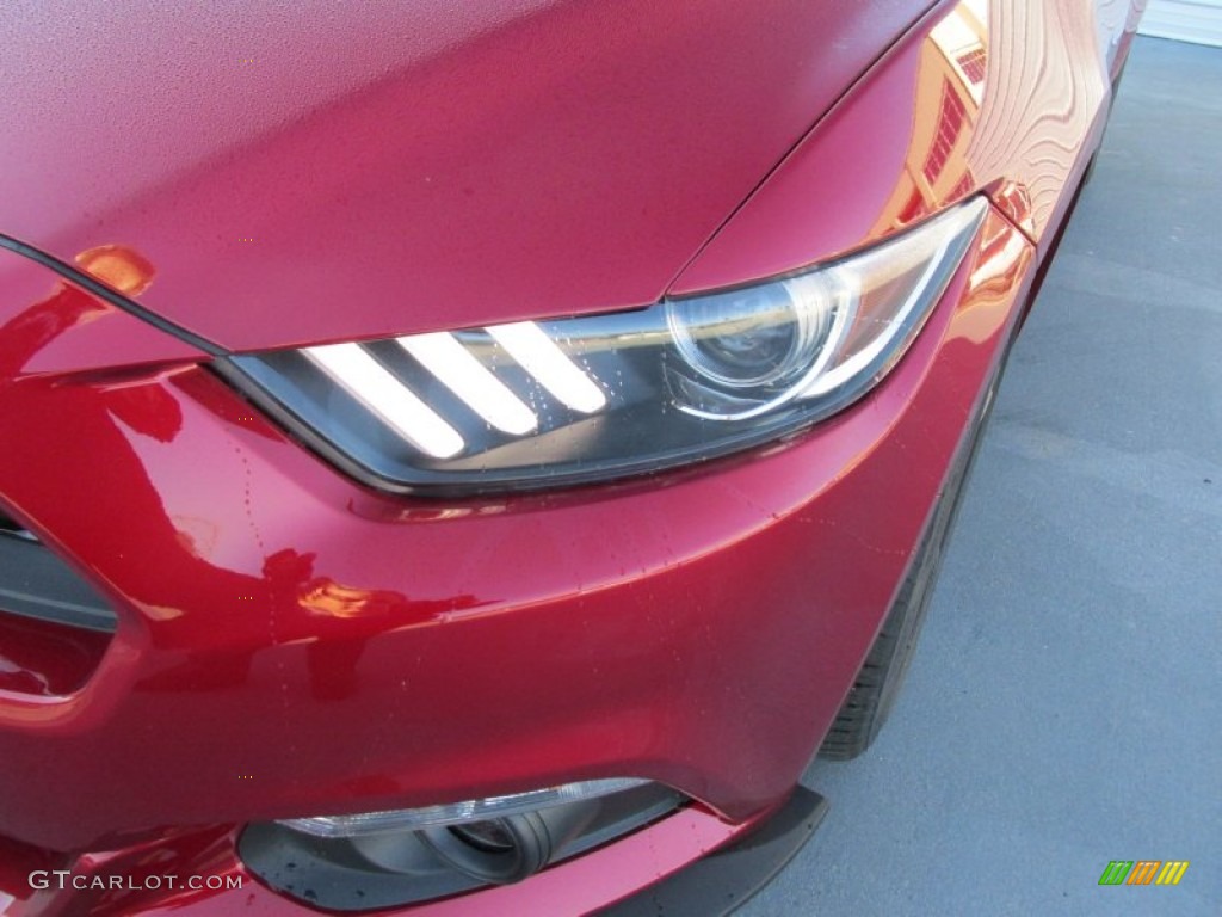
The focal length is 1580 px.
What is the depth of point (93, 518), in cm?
111.3
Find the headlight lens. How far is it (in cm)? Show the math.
Location: (611, 375)
Edge pixels: (300, 430), (934, 302)
Apparent size = sqrt((934 - 300)**2 + (430 - 302)**2) = 647 px
Physical size ~ 49.0 cm
Distance from the camera = focal length * physical size / apparent size = 1580 * 49.0 / 647 = 119.7 cm
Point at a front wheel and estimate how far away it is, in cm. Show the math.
Location: (903, 614)
Edge pixels: (845, 757), (995, 375)
Apparent size = sqrt((995 - 845)**2 + (757 - 375)**2) = 410 px
Physical size ~ 41.1 cm
Distance from the camera = focal length * physical size / apparent size = 1580 * 41.1 / 410 = 158.4 cm
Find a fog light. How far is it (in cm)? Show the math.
Location: (456, 811)
Edge pixels: (288, 825), (643, 785)
Apparent size = sqrt((643 - 288)**2 + (825 - 785)**2) = 357 px
Physical size ~ 28.8 cm
Distance from the camera = focal length * physical size / apparent size = 1580 * 28.8 / 357 = 127.5 cm
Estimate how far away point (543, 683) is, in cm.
117.6
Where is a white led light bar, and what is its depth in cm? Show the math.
Location: (387, 398)
Edge pixels: (307, 348), (458, 453)
Apparent size = sqrt((458 - 307)**2 + (453 - 348)**2) = 184 px
Physical size ~ 13.5 cm
Distance from the camera = focal length * physical size / apparent size = 1580 * 13.5 / 184 = 115.9 cm
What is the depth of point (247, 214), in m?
1.166
